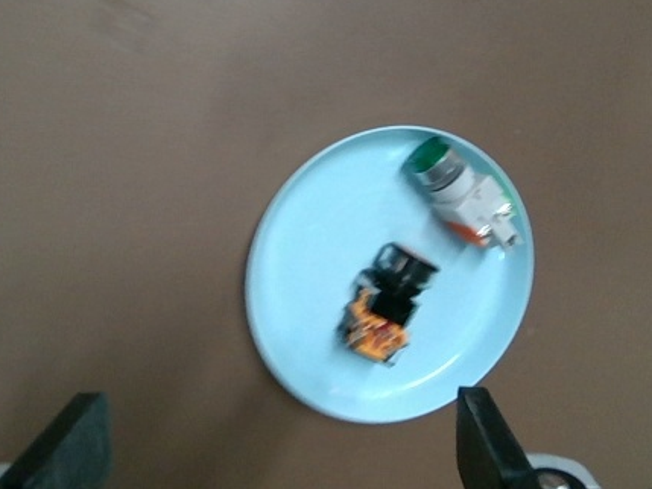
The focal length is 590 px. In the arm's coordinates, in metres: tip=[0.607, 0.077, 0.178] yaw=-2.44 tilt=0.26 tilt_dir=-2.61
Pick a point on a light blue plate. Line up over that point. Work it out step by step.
Light blue plate: pixel (351, 202)
Spot straight below the gripper: (226, 247)
Error right in the picture ~ 0.077 m
Error up in the picture ~ 0.021 m
Picture right, in the arm's axes = (cos(yaw), sin(yaw)) = (cos(-2.44), sin(-2.44)) = (-0.764, -0.645)
Picture up, in the arm's axes = (-sin(yaw), cos(yaw)) = (0.645, -0.764)
Move = error right * picture right + error up * picture up = 0.077 * (-0.764, -0.645) + 0.021 * (0.645, -0.764) = (-0.045, -0.066) m
Target = tip + move = (0.607, 0.077) + (-0.045, -0.066) = (0.562, 0.011) m
Length of the move = sqrt((-0.045)**2 + (-0.066)**2) = 0.080 m
Lined up already (within 0.02 m)? 0.080 >= 0.02, so no
